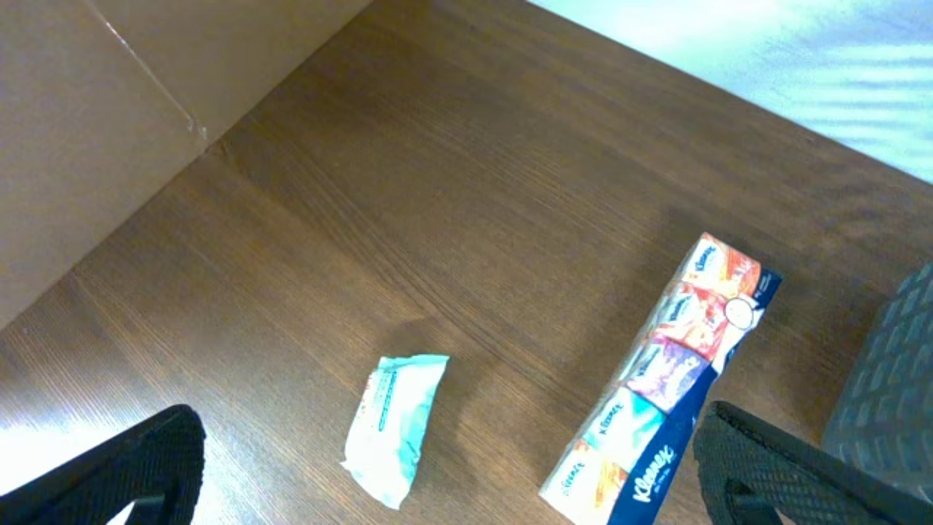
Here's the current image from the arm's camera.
the small white-and-teal wipes pack near (389, 422) width across: 0.059m
the small white-and-teal wipes pack near (389, 422) camera range: 0.388m
the small white-and-teal wipes pack near (389, 422) measured length: 0.111m
